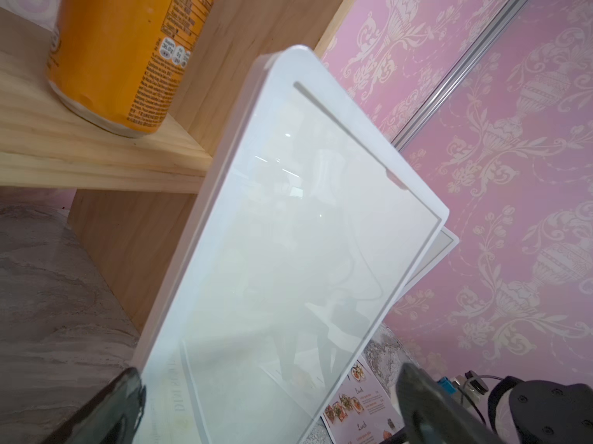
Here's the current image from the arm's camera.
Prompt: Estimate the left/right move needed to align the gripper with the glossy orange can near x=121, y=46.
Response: 2.9 inches left.

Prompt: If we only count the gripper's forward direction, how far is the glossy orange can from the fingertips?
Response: 3.7 inches.

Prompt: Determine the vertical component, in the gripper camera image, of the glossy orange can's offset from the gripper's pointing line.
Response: 4.2 inches up.

